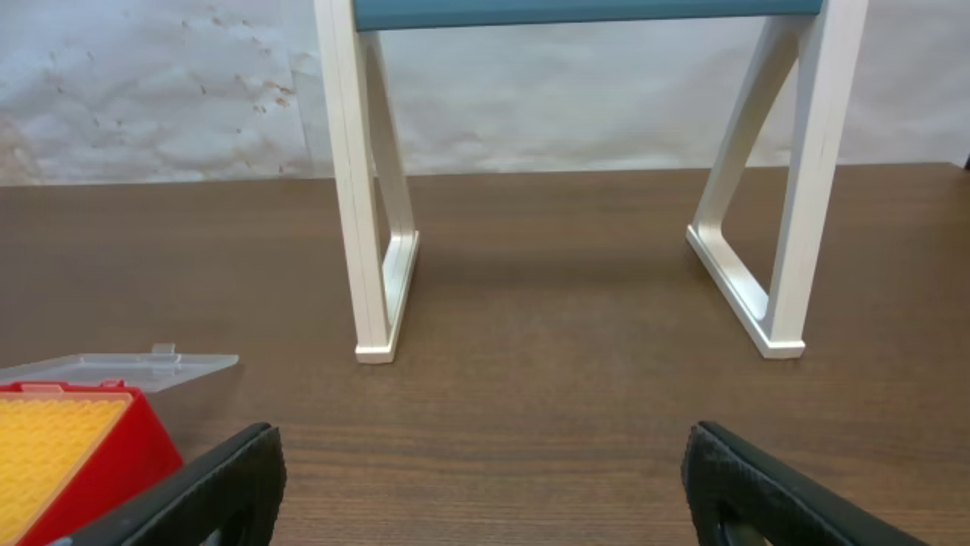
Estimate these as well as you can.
- Relative to the claw's center line in the wrist camera, how far up or down is the box seen at 68,454? A rough figure will do.
- down: 11 centimeters
- how much to nudge the hand left or right for the box seen at 68,454
A rough figure will do.
- left: 20 centimeters
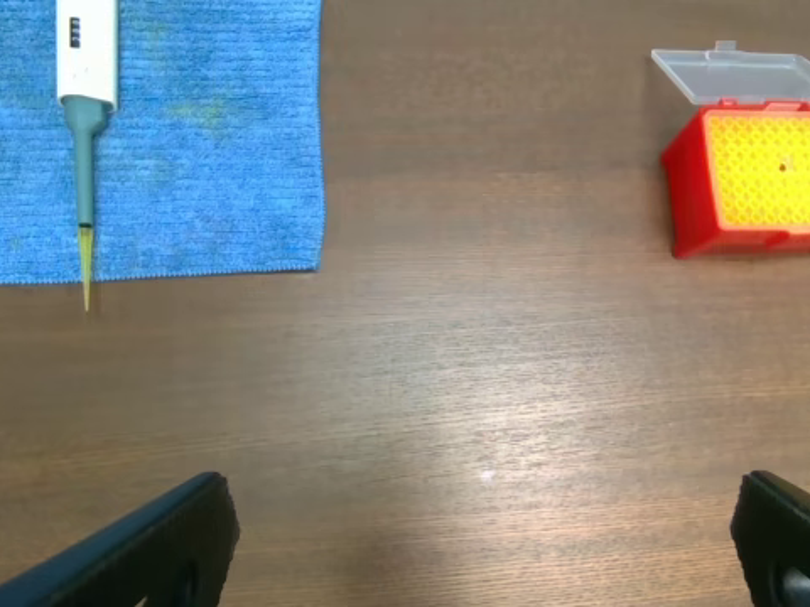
- how much to nudge the hand left or right for the cloth seen at 198,154
A rough figure will do.
- left: 20 centimeters
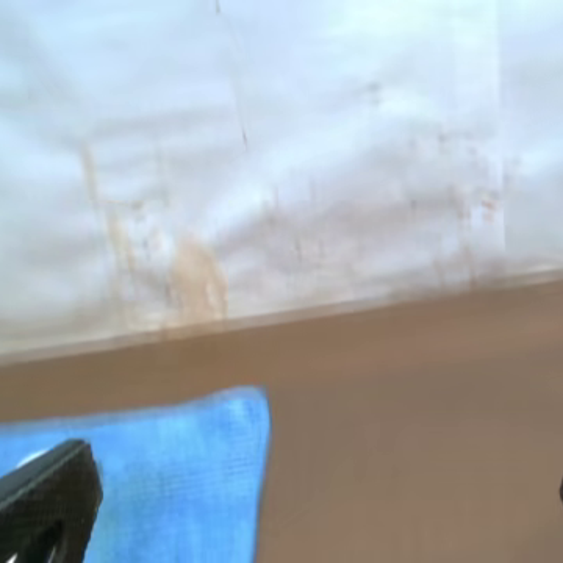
- how much to nudge the hand left or right for the cloth seen at 141,468
A rough figure will do.
- left: 16 centimeters
